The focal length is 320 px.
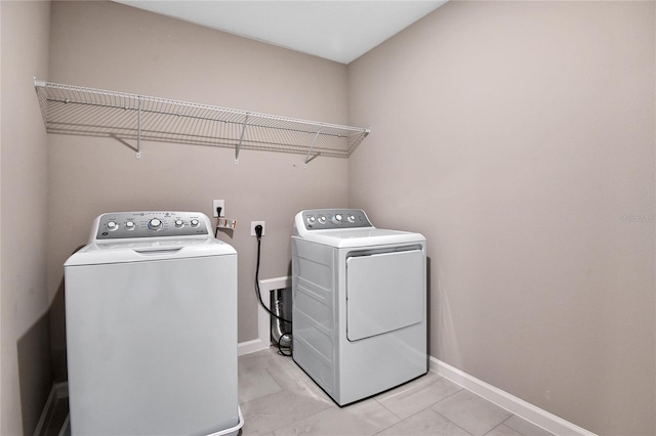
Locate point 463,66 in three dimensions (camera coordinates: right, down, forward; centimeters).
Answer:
(79, -88, 186)

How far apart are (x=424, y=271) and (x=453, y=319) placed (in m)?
0.34

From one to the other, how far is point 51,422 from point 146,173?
1373 mm

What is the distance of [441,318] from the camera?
79.7 inches

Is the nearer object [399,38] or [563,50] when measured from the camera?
[563,50]

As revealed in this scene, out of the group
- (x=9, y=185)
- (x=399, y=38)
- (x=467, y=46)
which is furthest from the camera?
(x=399, y=38)

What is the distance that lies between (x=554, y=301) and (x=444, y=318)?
65 centimetres

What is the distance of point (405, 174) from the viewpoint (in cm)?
224

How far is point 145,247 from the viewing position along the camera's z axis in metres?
1.38

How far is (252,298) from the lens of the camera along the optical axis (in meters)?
2.37

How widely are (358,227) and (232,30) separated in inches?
65.4

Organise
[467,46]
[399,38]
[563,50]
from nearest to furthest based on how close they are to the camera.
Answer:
1. [563,50]
2. [467,46]
3. [399,38]

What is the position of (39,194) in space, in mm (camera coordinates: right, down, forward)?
(-1420, -114, 1571)

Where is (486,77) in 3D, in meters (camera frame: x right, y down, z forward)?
(0.87, -0.77, 1.74)

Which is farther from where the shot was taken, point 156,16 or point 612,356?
point 156,16

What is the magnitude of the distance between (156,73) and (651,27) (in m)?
2.45

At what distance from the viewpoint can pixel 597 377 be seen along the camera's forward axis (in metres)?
1.36

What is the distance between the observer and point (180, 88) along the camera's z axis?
2092 mm

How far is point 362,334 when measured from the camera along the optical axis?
5.67ft

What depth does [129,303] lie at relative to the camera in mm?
1248

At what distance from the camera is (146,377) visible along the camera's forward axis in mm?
1279

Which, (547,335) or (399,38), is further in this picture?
(399,38)

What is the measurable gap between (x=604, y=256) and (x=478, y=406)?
99 cm
